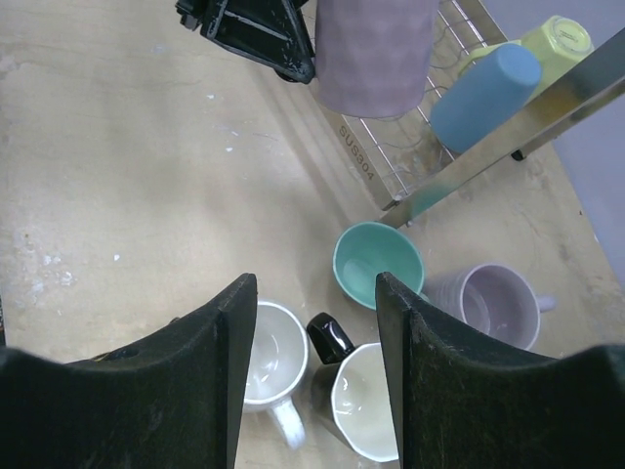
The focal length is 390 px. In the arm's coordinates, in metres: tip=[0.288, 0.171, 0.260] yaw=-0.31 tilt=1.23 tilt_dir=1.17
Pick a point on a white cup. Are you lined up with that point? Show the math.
White cup: pixel (268, 351)
Where the gripper would land, going straight down: (255, 333)
Gap right in the image ≈ 0.012 m
Gap up in the image ≈ -0.017 m
Image right, in the arm's axes = (cos(yaw), sin(yaw)) = (cos(-0.31), sin(-0.31)) = (0.952, -0.305)
Image up, in the arm's axes = (-sin(yaw), cos(yaw)) = (0.305, 0.952)
Move = gap right × image right + gap up × image up = 0.012 × (0.952, -0.305) + (-0.017) × (0.305, 0.952) = (0.006, -0.020) m
New position = tip + move = (0.288, 0.171) + (0.006, -0.020) = (0.294, 0.151) m
Length of the move = √(0.006² + (-0.020)²) = 0.021 m
Lined up (within 0.02 m)? 0.021 ≥ 0.02, so no
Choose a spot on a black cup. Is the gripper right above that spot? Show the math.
Black cup: pixel (356, 391)
Where the gripper would land, going straight down: (255, 333)
Gap right in the image ≈ 0.104 m
Gap up in the image ≈ -0.056 m
Image right, in the arm's axes = (cos(yaw), sin(yaw)) = (cos(-0.31), sin(-0.31)) = (0.952, -0.305)
Image up, in the arm's axes = (-sin(yaw), cos(yaw)) = (0.305, 0.952)
Move = gap right × image right + gap up × image up = 0.104 × (0.952, -0.305) + (-0.056) × (0.305, 0.952) = (0.082, -0.085) m
New position = tip + move = (0.288, 0.171) + (0.082, -0.085) = (0.370, 0.086) m
Length of the move = √(0.082² + (-0.085)²) = 0.118 m
Lined up (within 0.02 m)? 0.118 ≥ 0.02, so no
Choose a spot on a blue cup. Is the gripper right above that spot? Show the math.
Blue cup: pixel (483, 93)
Where the gripper would land, going straight down: (255, 333)
Gap right in the image ≈ 0.204 m
Gap up in the image ≈ 0.227 m
Image right, in the arm's axes = (cos(yaw), sin(yaw)) = (cos(-0.31), sin(-0.31)) = (0.952, -0.305)
Image up, in the arm's axes = (-sin(yaw), cos(yaw)) = (0.305, 0.952)
Move = gap right × image right + gap up × image up = 0.204 × (0.952, -0.305) + 0.227 × (0.305, 0.952) = (0.263, 0.154) m
New position = tip + move = (0.288, 0.171) + (0.263, 0.154) = (0.551, 0.325) m
Length of the move = √(0.263² + 0.154²) = 0.305 m
Lined up (within 0.02 m)? 0.305 ≥ 0.02, so no
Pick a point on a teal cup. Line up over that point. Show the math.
Teal cup: pixel (379, 264)
Where the gripper would land, going straight down: (255, 333)
Gap right in the image ≈ 0.129 m
Gap up in the image ≈ 0.074 m
Image right, in the arm's axes = (cos(yaw), sin(yaw)) = (cos(-0.31), sin(-0.31)) = (0.952, -0.305)
Image up, in the arm's axes = (-sin(yaw), cos(yaw)) = (0.305, 0.952)
Move = gap right × image right + gap up × image up = 0.129 × (0.952, -0.305) + 0.074 × (0.305, 0.952) = (0.145, 0.031) m
New position = tip + move = (0.288, 0.171) + (0.145, 0.031) = (0.433, 0.202) m
Length of the move = √(0.145² + 0.031²) = 0.148 m
Lined up already (within 0.02 m)? 0.148 ≥ 0.02, so no
